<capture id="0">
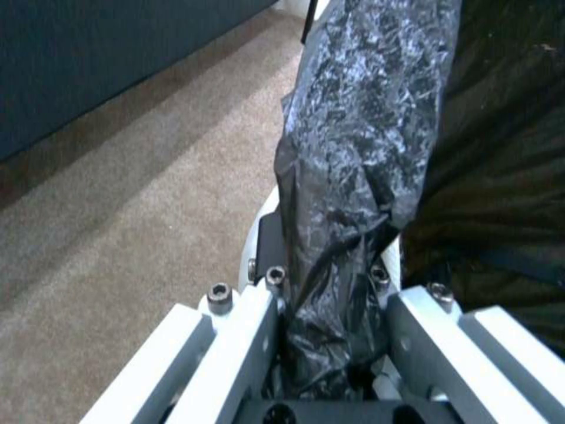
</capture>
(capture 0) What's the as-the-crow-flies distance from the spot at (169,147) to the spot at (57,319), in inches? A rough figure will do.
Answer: 12 in
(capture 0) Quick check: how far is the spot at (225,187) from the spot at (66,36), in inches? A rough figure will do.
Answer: 13 in
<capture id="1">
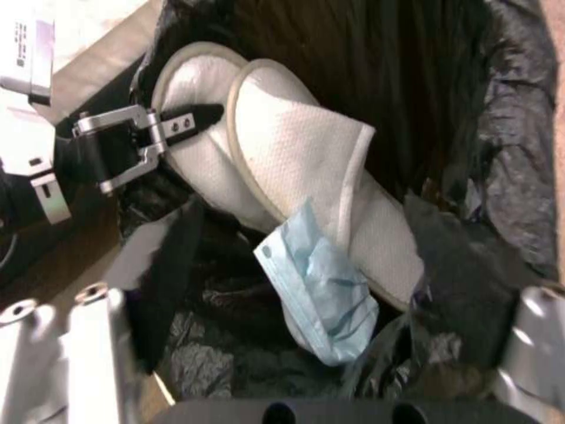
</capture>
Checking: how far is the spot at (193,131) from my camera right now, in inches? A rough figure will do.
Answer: 10 in
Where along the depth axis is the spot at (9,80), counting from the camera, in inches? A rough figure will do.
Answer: 7 in
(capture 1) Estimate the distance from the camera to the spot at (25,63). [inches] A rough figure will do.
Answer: 7 in
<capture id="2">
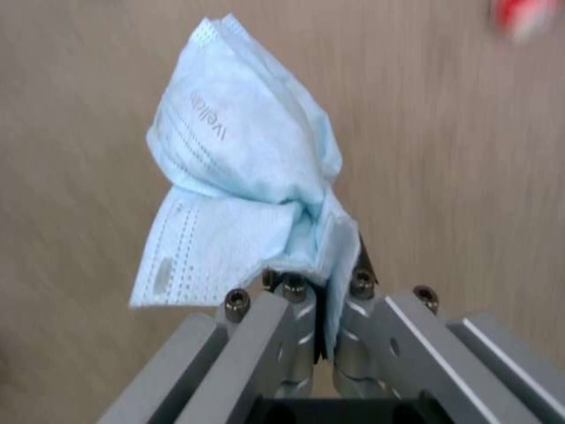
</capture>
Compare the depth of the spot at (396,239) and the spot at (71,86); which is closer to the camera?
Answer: the spot at (396,239)
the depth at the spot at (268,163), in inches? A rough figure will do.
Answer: 5 in
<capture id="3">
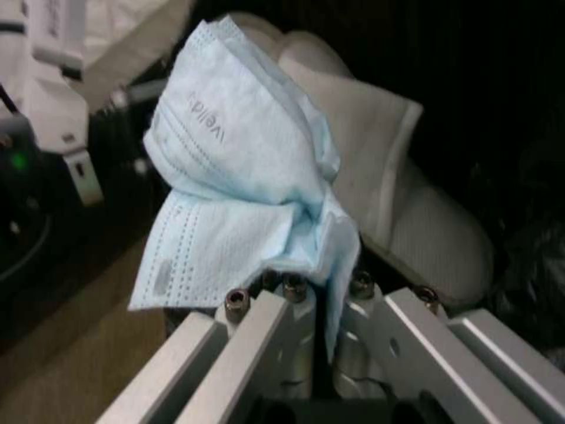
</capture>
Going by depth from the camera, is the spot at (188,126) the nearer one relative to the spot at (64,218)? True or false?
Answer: true
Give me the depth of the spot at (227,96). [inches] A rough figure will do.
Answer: 4 in
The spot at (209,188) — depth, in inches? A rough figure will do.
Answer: 4 in
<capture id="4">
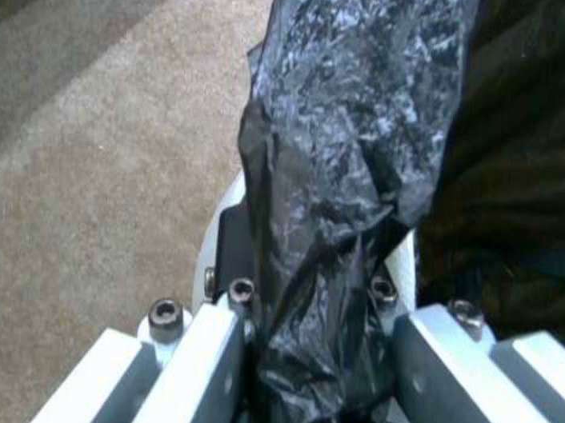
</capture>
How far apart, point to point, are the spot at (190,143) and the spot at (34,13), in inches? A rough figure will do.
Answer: 11 in
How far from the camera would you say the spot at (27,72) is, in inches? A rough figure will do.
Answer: 19 in
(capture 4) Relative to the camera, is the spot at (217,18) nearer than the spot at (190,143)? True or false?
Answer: false
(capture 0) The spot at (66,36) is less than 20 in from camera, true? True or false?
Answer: true
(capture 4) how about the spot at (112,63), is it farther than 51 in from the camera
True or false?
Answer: false
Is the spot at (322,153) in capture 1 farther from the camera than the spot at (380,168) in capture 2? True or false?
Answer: false
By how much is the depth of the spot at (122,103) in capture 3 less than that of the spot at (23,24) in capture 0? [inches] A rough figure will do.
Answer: 4 in
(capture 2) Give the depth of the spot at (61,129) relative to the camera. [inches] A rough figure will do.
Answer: 14 in
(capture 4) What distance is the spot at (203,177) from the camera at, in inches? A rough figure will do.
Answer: 20 in
